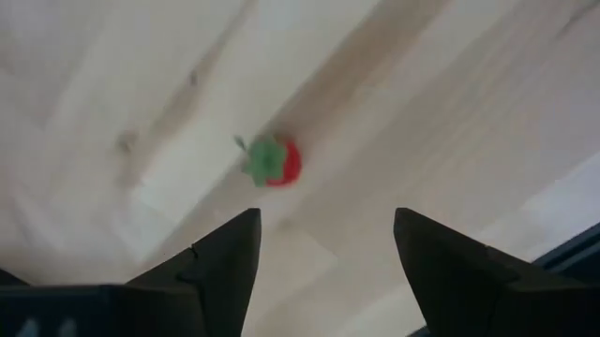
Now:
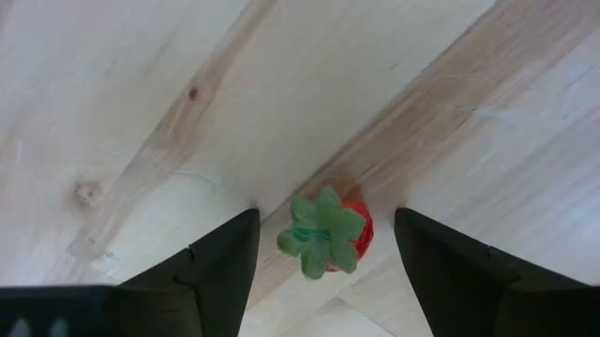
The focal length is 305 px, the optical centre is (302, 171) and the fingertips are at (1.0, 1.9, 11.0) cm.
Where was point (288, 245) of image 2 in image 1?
[246, 169]
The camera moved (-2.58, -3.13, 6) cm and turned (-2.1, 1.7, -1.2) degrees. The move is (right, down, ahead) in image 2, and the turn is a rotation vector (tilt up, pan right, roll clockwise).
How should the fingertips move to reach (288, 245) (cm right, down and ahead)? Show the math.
In image 1: (246, 169)
Lens distortion: small
Without the rotation = (246, 169) rotated by (2.1, -1.7, 1.2) degrees = (237, 156)
Shift in y = 156 - 245 = -89 px
Pixels from centre = 156 - 171 = -15 px
Depth = (focal length × move down - pixels from centre × move ahead) / shift = (305 × (-3.13) - (-15) × 6) / (-89) = (-954.65 - (-90)) / (-89) = -864.65 / (-89) = 9.7 cm
Right of the camera = (x - centre x) × depth / focal length = (288 - 302) × 9.7 / 305 = -0.4 cm
Down from the camera = (y - centre y) × depth / focal length = (245 - 171) × 9.7 / 305 = 2.4 cm
From the fingertips = (right, down, depth) - fingertips = (-0.4, 2.4, 9.7) - (1.0, 1.9, 11.0) = (-1.4, 0.5, -1.3) cm
Between the fingers? yes
